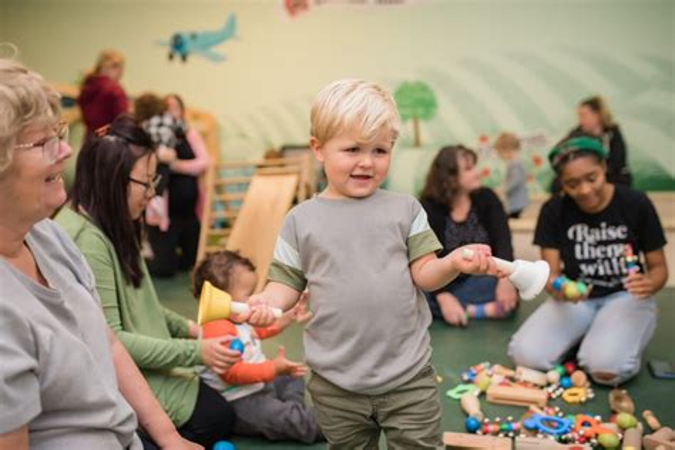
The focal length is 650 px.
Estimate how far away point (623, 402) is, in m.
2.37
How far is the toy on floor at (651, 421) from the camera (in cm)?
221.7
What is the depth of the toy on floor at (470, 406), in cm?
238.1
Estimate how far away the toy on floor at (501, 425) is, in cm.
219.2
